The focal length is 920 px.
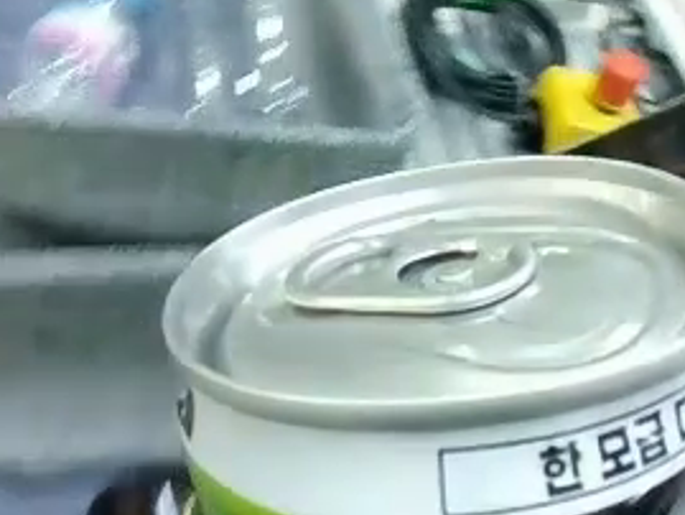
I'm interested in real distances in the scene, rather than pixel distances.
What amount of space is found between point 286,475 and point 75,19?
0.472 metres

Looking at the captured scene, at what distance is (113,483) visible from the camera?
351 millimetres

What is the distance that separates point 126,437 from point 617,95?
0.506m

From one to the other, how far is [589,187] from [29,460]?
28.2cm

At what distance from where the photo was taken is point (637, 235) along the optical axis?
0.118m

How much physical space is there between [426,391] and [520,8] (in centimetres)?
80.5

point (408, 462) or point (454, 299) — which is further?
point (454, 299)

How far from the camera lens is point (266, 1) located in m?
0.549

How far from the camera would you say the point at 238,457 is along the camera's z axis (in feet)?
0.318

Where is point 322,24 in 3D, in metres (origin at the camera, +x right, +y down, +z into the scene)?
(-0.011, -0.128, 0.495)

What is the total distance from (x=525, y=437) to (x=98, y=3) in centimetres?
49.4

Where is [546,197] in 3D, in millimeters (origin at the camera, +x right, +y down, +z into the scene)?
(29, -9, 130)

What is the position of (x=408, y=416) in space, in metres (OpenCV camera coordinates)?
(0.006, 0.015, 0.085)

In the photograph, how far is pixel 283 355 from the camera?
10.4 centimetres

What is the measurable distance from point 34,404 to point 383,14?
0.247m

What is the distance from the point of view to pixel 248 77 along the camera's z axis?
1.659 feet

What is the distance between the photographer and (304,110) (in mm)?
490

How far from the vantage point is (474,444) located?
84 mm

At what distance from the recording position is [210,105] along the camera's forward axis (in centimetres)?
48.8
